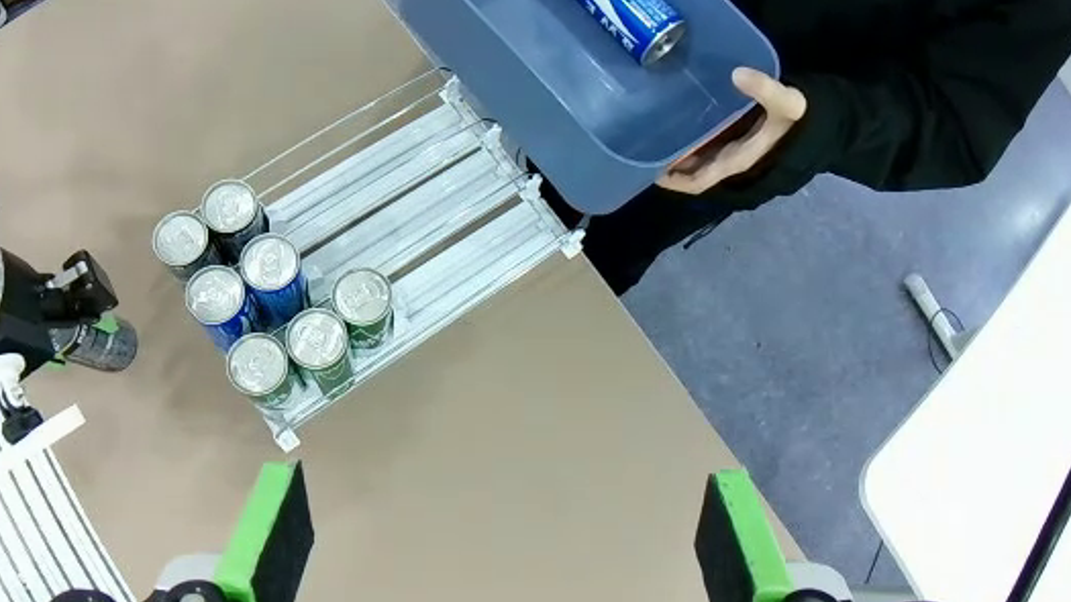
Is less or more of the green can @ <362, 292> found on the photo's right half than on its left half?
less

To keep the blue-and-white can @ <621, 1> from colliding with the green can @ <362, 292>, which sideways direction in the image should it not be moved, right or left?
left

